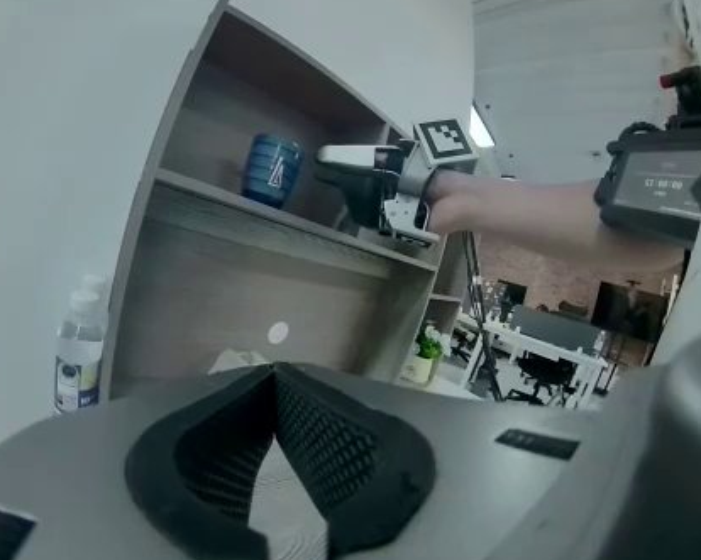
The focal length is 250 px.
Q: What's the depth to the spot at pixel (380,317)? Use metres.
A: 0.747
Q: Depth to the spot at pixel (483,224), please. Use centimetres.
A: 27.5
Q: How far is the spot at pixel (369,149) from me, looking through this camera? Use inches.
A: 11.2
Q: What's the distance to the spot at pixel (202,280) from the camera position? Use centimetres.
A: 38.0
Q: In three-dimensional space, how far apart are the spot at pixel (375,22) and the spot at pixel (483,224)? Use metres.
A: 0.627
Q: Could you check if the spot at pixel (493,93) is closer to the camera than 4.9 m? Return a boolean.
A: true
